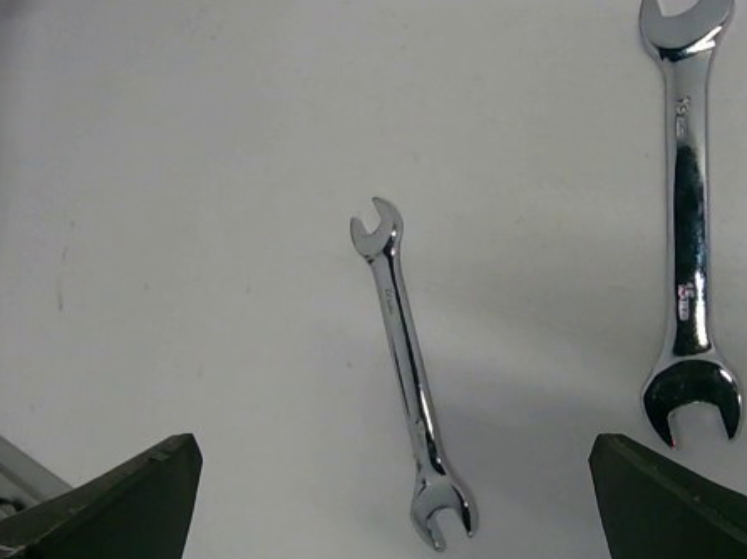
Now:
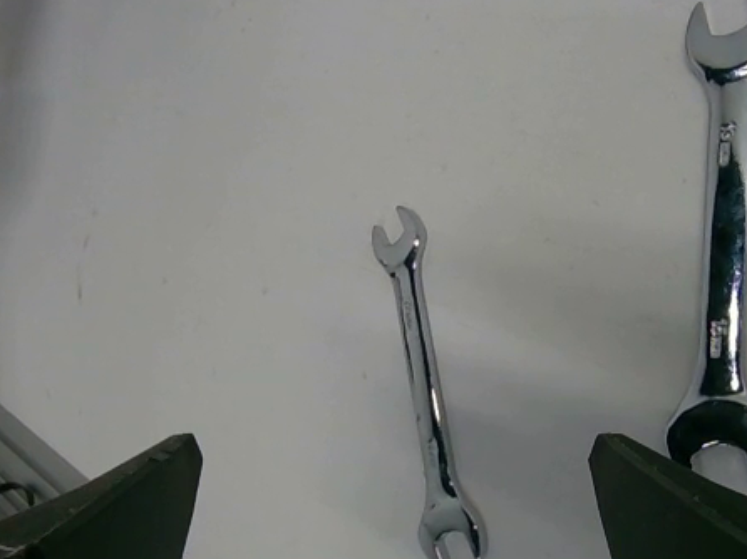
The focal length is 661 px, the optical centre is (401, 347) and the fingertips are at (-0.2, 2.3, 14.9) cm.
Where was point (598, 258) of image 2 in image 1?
[569, 234]
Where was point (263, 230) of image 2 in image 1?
[243, 231]
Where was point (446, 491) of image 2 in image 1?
[435, 469]
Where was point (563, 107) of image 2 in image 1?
[528, 93]
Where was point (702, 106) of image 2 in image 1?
[658, 83]
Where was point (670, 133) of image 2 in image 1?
[630, 110]
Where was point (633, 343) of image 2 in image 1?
[607, 312]
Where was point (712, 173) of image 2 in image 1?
[671, 145]
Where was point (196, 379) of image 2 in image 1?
[185, 382]
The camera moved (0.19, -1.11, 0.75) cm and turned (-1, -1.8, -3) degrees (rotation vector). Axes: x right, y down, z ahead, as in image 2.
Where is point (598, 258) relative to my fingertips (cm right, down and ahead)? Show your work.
Match in image 1: (569, 234)
Lens distortion: small
With the camera's turn undone = (569, 234) rotated by (1, 1.8, 3) degrees = (598, 231)
Parallax in y = 231 - 258 = -27 px
Pixels from centre = 231 - 347 = -116 px
Depth = (focal length * move down - pixels from centre * move ahead) / parallax = (661 * (-1.11) - (-116) * 0.75) / (-27) = (-733.71 - (-87)) / (-27) = -646.71 / (-27) = 24.0 cm
Right of the camera = (x - centre x) * depth / focal length = (598 - 401) * 24.0 / 661 = 7.2 cm
Down from the camera = (y - centre y) * depth / focal length = (258 - 347) * 24.0 / 661 = -3.2 cm
Offset = (right, down, depth) - fingertips = (7.2, -3.2, 24.0) - (-0.2, 2.3, 14.9) = (7.4, -5.5, 9.1) cm
Would the fingertips close on that exact spot? no
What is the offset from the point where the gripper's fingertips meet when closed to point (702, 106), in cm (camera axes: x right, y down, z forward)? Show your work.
Match in image 1: (658, 83)
Lens distortion: small
With the camera's turn undone = (658, 83) rotated by (1, 1.8, 3) degrees = (698, 81)
Parallax in y = 81 - 106 = -25 px
Pixels from centre = 81 - 347 = -266 px
Depth = (focal length * move down - pixels from centre * move ahead) / parallax = (661 * (-1.11) - (-266) * 0.75) / (-25) = (-733.71 - (-199.5)) / (-25) = -534.21 / (-25) = 21.4 cm
Right of the camera ~ 9.9 cm
Down from the camera ~ -7.9 cm
Offset = (right, down, depth) - fingertips = (9.9, -7.9, 21.4) - (-0.2, 2.3, 14.9) = (10.1, -10.2, 6.5) cm
Would the fingertips close on that exact spot? no
